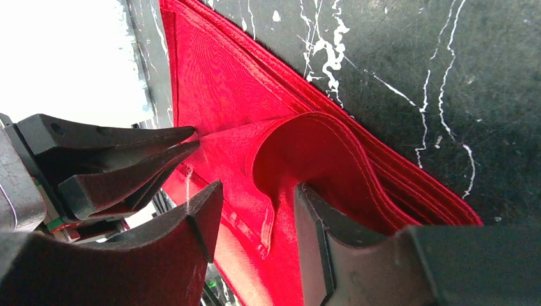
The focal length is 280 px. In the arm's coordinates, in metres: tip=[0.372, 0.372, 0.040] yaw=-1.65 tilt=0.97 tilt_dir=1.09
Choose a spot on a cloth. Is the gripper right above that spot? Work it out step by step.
Cloth: at (282, 140)
Where the gripper would land: (277, 178)
Offset right in the picture ~ 0.006 m
Offset up in the picture ~ 0.027 m
Picture right, in the arm's axes = (cos(yaw), sin(yaw)) = (cos(-1.65), sin(-1.65)) = (-0.079, -0.997)
Picture up, in the arm's axes = (-sin(yaw), cos(yaw)) = (0.997, -0.079)
Move = offset right * picture right + offset up * picture up = 0.006 * (-0.079, -0.997) + 0.027 * (0.997, -0.079) = (0.026, -0.008) m
New position = tip + move = (0.372, 0.372) + (0.026, -0.008) = (0.398, 0.364) m
Length of the move = sqrt(0.026**2 + (-0.008)**2) = 0.027 m
Lined up (within 0.02 m)? 0.027 >= 0.02, so no
